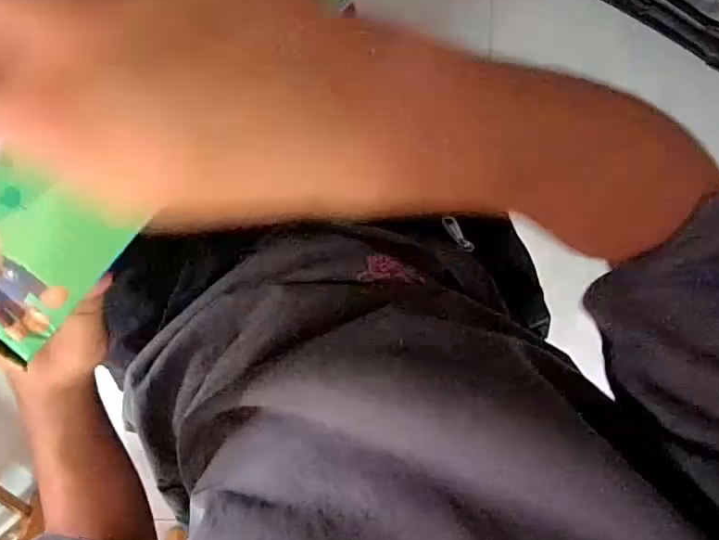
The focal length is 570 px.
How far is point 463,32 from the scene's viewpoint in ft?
3.37

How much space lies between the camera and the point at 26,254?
0.615 feet

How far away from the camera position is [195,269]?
0.43 meters

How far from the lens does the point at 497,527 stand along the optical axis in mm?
228

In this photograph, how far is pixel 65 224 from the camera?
0.623 feet
